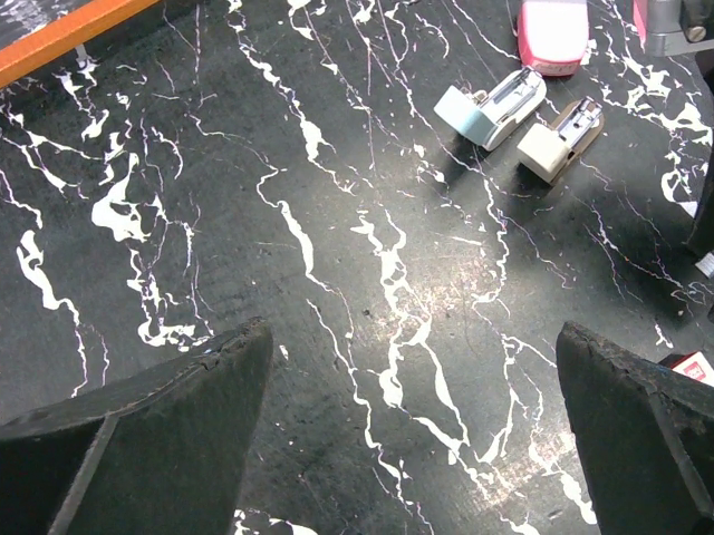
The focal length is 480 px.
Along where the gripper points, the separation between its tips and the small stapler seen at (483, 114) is 14cm.
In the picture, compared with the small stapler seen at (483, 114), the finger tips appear lower.
